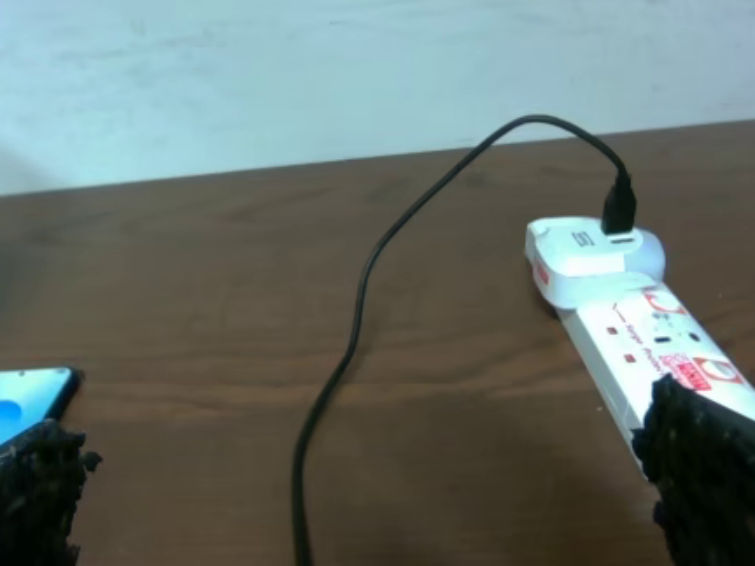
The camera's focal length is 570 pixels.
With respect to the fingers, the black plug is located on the right.
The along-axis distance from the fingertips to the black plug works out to 23.3 centimeters.
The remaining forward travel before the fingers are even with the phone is 19.9 centimeters.
